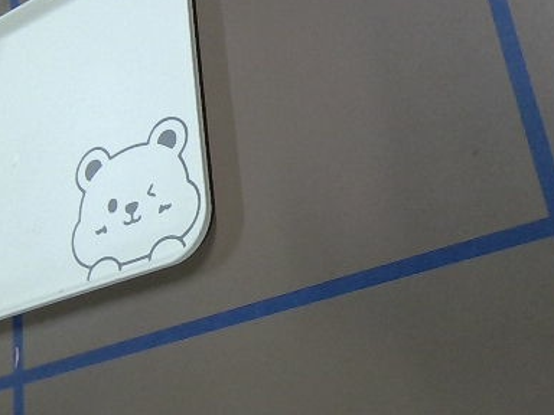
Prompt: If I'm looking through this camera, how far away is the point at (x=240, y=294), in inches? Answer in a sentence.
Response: The depth of the point at (x=240, y=294) is 16.4 inches.

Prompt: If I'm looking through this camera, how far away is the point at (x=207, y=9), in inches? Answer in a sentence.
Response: The depth of the point at (x=207, y=9) is 19.3 inches.

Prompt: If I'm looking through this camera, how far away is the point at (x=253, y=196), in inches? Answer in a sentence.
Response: The depth of the point at (x=253, y=196) is 16.8 inches.

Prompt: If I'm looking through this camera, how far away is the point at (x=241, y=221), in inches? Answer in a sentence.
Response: The depth of the point at (x=241, y=221) is 16.9 inches.

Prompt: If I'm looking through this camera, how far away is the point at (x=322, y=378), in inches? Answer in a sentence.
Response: The depth of the point at (x=322, y=378) is 14.7 inches.

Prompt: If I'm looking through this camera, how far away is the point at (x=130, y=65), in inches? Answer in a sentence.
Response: The depth of the point at (x=130, y=65) is 20.3 inches.

